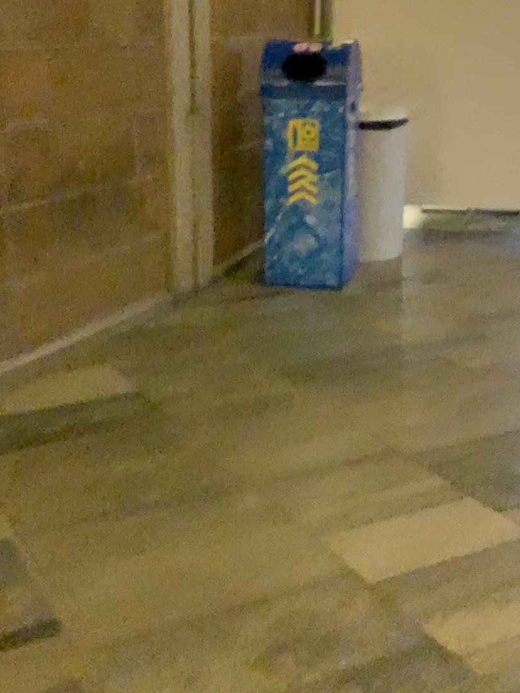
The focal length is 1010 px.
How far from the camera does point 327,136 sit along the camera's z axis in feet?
14.0

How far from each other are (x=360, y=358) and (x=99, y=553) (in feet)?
4.86

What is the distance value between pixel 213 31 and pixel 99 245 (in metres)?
1.19

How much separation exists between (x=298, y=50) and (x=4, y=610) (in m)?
2.97

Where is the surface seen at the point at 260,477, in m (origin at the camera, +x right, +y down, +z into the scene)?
(0.00, 0.34, 2.64)

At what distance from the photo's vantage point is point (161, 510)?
2.47 metres

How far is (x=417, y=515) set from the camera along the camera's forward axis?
2.45 metres

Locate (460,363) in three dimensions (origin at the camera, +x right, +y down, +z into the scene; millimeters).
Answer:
(680, 58, 3460)

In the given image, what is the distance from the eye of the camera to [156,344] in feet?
12.1

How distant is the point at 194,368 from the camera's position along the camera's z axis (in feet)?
11.3

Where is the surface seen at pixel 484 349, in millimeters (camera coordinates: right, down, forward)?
(793, 10, 3606)

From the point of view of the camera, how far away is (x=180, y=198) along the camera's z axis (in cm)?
416

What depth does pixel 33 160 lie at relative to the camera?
3317 mm

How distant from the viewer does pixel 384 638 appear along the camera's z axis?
1968 millimetres

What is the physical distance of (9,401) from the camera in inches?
125
